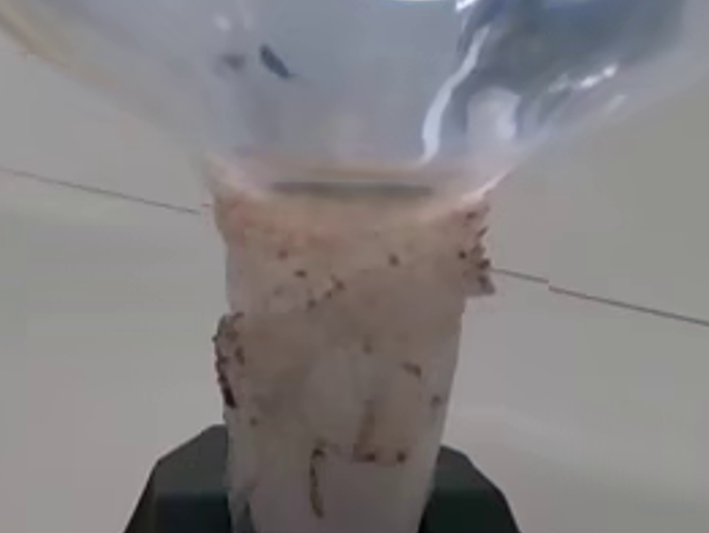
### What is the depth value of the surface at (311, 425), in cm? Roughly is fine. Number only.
7

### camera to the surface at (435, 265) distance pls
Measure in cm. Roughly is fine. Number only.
7

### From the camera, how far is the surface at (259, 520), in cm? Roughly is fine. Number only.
7

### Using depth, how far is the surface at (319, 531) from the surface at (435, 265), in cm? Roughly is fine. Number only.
2

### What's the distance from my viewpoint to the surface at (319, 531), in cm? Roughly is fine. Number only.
7

